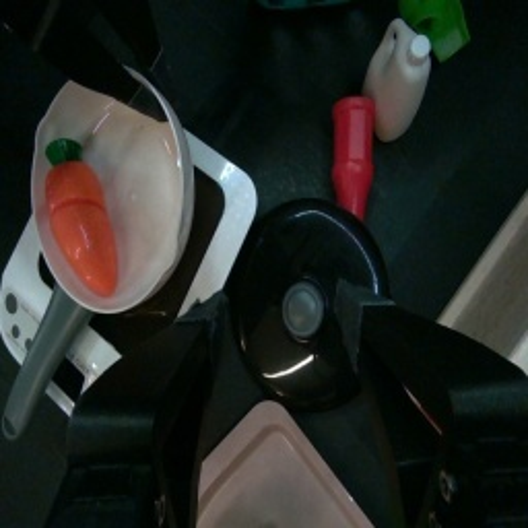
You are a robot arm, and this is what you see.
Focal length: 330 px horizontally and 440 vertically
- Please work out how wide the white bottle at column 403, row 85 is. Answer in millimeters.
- My estimate is 40 millimeters.
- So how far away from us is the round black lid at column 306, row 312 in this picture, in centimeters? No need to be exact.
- Somewhere near 21 centimeters.
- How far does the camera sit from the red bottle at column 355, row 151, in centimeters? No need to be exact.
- I'd say 23 centimeters.
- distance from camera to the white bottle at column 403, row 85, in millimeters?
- Roughly 209 millimeters.
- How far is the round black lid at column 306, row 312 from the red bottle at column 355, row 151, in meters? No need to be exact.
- Best guess: 0.09 meters.
